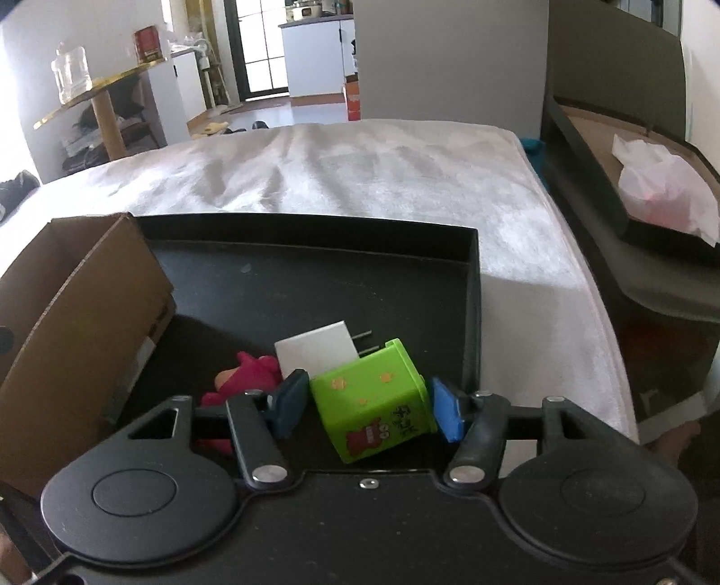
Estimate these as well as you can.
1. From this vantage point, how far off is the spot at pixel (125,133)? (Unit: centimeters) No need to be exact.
Around 120 centimeters.
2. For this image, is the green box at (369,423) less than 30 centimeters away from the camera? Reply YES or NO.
YES
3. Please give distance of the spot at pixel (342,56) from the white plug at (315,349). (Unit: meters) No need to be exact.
approx 2.71 meters
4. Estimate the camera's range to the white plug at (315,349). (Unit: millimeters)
Roughly 195 millimeters.
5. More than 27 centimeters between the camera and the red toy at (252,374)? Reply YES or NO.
NO
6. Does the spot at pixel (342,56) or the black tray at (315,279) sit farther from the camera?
My answer is the spot at pixel (342,56).
